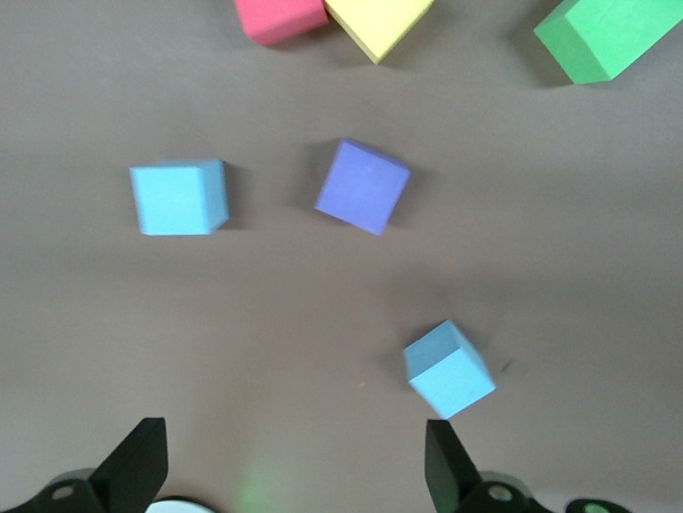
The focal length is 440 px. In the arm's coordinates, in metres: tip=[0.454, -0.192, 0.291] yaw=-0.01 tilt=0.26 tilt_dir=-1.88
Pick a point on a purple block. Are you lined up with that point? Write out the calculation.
Purple block: at (367, 181)
Where the gripper would land: (335, 241)
Gap right in the picture ≈ 0.029 m
Gap up in the picture ≈ 0.067 m
Picture right, in the arm's axes = (cos(yaw), sin(yaw)) = (cos(-0.01), sin(-0.01)) = (1.000, -0.010)
Picture up, in the arm's axes = (-sin(yaw), cos(yaw)) = (0.010, 1.000)
Move = gap right × picture right + gap up × picture up = 0.029 × (1.000, -0.010) + 0.067 × (0.010, 1.000) = (0.030, 0.067) m
Goal = tip + move = (0.454, -0.192) + (0.030, 0.067) = (0.484, -0.125) m
Distance to move = √(0.030² + 0.067²) = 0.073 m
Lined up (within 0.02 m)? 0.073 ≥ 0.02, so no
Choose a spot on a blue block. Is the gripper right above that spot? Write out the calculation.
Blue block: at (449, 375)
Where the gripper would land: (335, 241)
Gap right in the picture ≈ 0.111 m
Gap up in the picture ≈ -0.117 m
Picture right, in the arm's axes = (cos(yaw), sin(yaw)) = (cos(-0.01), sin(-0.01)) = (1.000, -0.010)
Picture up, in the arm's axes = (-sin(yaw), cos(yaw)) = (0.010, 1.000)
Move = gap right × picture right + gap up × picture up = 0.111 × (1.000, -0.010) + (-0.117) × (0.010, 1.000) = (0.110, -0.118) m
Goal = tip + move = (0.454, -0.192) + (0.110, -0.118) = (0.564, -0.310) m
Distance to move = √(0.110² + (-0.118)²) = 0.161 m
Lined up (within 0.02 m)? 0.161 ≥ 0.02, so no
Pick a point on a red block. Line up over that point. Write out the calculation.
Red block: at (270, 22)
Where the gripper would land: (335, 241)
Gap right in the picture ≈ -0.044 m
Gap up in the picture ≈ 0.187 m
Picture right, in the arm's axes = (cos(yaw), sin(yaw)) = (cos(-0.01), sin(-0.01)) = (1.000, -0.010)
Picture up, in the arm's axes = (-sin(yaw), cos(yaw)) = (0.010, 1.000)
Move = gap right × picture right + gap up × picture up = -0.044 × (1.000, -0.010) + 0.187 × (0.010, 1.000) = (-0.042, 0.187) m
Goal = tip + move = (0.454, -0.192) + (-0.042, 0.187) = (0.412, -0.005) m
Distance to move = √((-0.042)² + 0.187²) = 0.192 m
Lined up before moving (within 0.02 m)? 0.192 ≥ 0.02, so no
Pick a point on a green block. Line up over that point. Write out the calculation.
Green block: at (596, 39)
Where the gripper would land: (335, 241)
Gap right in the picture ≈ 0.194 m
Gap up in the picture ≈ 0.168 m
Picture right, in the arm's axes = (cos(yaw), sin(yaw)) = (cos(-0.01), sin(-0.01)) = (1.000, -0.010)
Picture up, in the arm's axes = (-sin(yaw), cos(yaw)) = (0.010, 1.000)
Move = gap right × picture right + gap up × picture up = 0.194 × (1.000, -0.010) + 0.168 × (0.010, 1.000) = (0.196, 0.166) m
Goal = tip + move = (0.454, -0.192) + (0.196, 0.166) = (0.650, -0.026) m
Distance to move = √(0.196² + 0.166²) = 0.257 m
Lined up before moving (within 0.02 m)? 0.257 ≥ 0.02, so no
